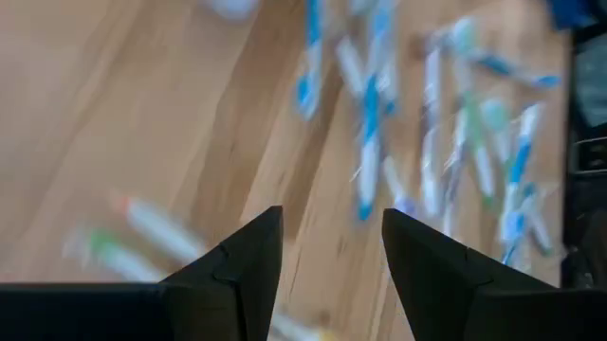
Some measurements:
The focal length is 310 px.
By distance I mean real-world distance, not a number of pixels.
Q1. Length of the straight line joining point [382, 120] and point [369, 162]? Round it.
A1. Around 0.05 metres

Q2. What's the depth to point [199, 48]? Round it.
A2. Around 0.22 metres

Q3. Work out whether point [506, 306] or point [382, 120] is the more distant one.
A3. Point [382, 120]

